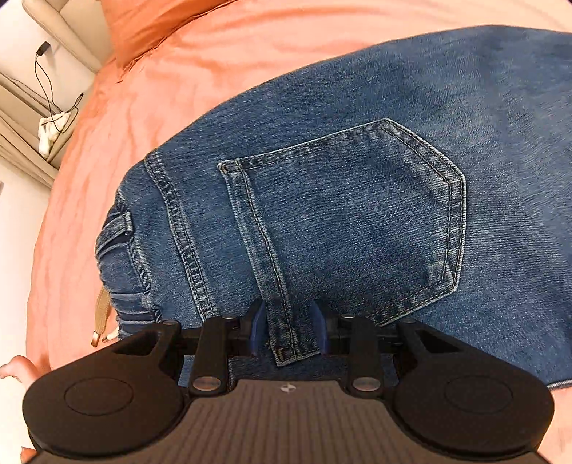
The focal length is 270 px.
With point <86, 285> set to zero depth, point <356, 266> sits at -100 millimetres.
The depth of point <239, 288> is 156 millimetres.
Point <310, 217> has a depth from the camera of 158 millimetres.
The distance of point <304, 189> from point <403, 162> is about 63 millimetres.
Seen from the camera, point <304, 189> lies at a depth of 162 millimetres.
